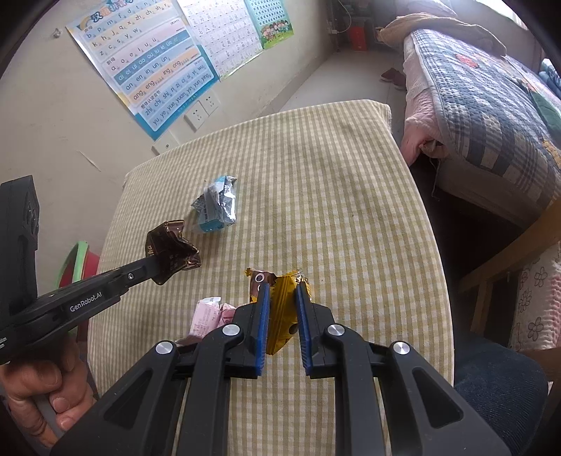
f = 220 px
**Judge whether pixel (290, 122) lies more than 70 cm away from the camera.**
nope

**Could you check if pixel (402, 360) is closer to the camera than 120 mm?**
yep

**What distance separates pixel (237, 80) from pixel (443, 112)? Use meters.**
0.910 m or so.

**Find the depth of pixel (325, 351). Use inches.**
I'd say 2.7 in.

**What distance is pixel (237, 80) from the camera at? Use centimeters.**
I'd say 78.8 cm.

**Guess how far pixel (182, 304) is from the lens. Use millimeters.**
Approximately 225 mm.

